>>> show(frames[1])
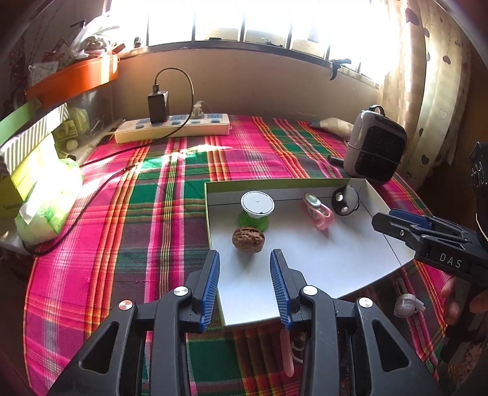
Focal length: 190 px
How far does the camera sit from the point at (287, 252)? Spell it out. one hundred eighty-nine millimetres
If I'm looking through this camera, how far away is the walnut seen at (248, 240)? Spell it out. one hundred sixty-seven millimetres
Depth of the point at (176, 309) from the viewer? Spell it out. sixty-six millimetres
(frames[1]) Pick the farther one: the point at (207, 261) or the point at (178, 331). the point at (207, 261)
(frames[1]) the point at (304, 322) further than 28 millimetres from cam yes
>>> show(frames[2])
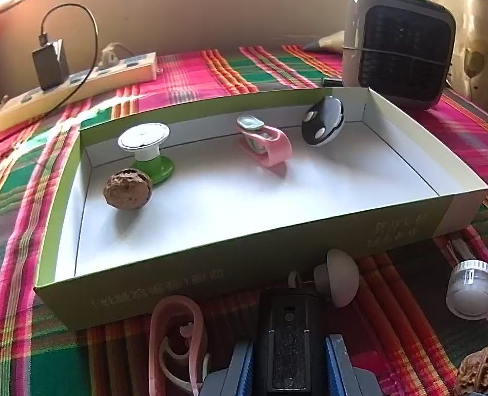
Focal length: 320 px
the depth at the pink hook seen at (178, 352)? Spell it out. one hundred eighteen millimetres
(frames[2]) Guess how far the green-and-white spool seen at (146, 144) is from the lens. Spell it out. one hundred ninety millimetres
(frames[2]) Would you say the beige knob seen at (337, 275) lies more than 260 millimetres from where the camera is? no
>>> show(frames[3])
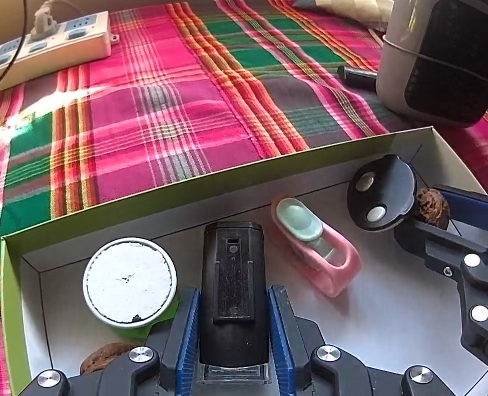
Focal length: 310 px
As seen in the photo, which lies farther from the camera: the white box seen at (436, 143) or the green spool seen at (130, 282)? the white box
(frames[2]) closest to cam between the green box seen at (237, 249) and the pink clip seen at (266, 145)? the green box
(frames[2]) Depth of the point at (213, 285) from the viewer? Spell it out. one hundred thirty-three millimetres
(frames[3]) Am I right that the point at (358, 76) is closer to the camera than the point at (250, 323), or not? no
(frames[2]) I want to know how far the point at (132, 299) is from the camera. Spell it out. one hundred twenty-four millimetres
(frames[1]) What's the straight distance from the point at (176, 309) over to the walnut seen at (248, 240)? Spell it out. one hundred six millimetres
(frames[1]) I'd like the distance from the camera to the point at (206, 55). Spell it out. three hundred ninety-four millimetres
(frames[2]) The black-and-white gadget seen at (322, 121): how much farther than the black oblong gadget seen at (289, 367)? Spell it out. one hundred thirty-eight millimetres
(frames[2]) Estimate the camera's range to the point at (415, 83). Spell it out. two hundred eighty-seven millimetres
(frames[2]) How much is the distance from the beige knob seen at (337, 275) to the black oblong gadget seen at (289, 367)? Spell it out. forty-five millimetres
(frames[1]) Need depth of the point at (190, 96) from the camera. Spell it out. four hundred sixty-seven millimetres
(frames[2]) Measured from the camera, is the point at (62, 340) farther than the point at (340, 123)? no
